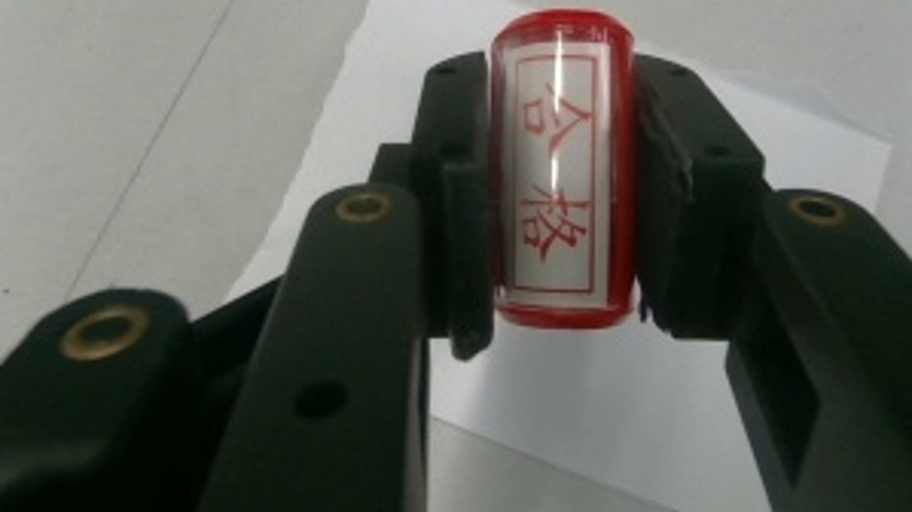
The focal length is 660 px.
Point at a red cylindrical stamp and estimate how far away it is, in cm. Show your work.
Position in the image: (559, 53)
Endpoints: (562, 10), (562, 327)
Apparent span = 327 - 10 = 317 px
True span: about 4.9 cm
Distance from the camera = focal length * true span / apparent span = 660 * 4.9 / 317 = 10.2 cm
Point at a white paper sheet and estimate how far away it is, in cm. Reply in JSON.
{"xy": [611, 400], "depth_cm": 15.8}
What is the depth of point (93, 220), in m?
0.161
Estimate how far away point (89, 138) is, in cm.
16.6
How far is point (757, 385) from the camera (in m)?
0.079
